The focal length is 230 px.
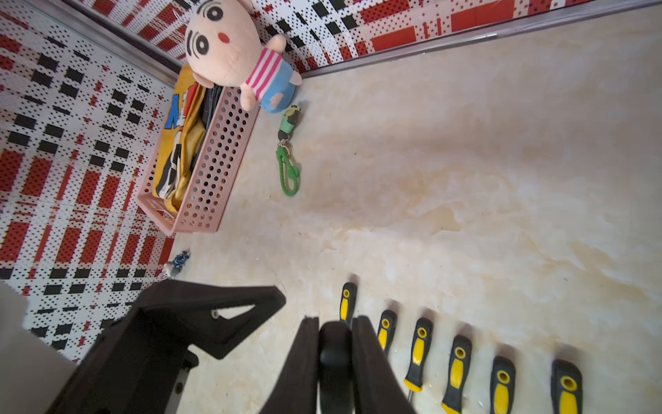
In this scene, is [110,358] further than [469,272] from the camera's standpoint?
No

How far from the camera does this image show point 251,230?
0.426 m

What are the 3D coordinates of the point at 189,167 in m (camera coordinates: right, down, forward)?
(-0.281, -0.067, 0.456)

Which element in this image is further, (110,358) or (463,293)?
(463,293)

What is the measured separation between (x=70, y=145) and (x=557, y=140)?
0.786 metres

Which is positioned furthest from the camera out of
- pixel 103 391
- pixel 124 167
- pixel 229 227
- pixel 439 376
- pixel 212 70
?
pixel 124 167

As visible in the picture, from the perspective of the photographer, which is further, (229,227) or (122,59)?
(122,59)

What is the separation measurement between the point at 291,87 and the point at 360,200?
0.240 metres

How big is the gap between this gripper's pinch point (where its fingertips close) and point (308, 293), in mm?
241

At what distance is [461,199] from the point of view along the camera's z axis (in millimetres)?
245

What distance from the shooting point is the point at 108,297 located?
0.548 m

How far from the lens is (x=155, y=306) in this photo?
0.135 m

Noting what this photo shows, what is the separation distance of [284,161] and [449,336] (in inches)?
12.74

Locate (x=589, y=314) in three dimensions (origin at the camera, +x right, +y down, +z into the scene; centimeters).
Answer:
(19.7, 7.9, 17.7)

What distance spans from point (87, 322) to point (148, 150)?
0.389m

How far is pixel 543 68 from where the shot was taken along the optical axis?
0.230 metres

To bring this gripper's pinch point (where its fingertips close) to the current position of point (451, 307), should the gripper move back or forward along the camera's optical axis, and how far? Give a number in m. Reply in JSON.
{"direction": "forward", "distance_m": 0.132}

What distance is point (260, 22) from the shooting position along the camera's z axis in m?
0.397

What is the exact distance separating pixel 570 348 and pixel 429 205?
151 mm

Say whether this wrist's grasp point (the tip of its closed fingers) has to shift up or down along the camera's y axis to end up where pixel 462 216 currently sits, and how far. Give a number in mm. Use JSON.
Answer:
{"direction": "up", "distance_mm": 39}

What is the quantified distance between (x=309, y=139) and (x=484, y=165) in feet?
0.844

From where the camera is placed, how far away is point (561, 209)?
0.655ft

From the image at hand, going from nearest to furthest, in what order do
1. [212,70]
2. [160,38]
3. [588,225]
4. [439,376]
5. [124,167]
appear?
1. [588,225]
2. [439,376]
3. [212,70]
4. [160,38]
5. [124,167]

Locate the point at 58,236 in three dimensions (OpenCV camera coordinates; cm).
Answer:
(-55.9, 6.1, 47.1)

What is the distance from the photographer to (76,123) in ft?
1.550

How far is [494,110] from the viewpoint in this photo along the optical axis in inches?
9.72

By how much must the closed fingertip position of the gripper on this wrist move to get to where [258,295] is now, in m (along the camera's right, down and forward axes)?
(-0.046, 0.002, 0.048)
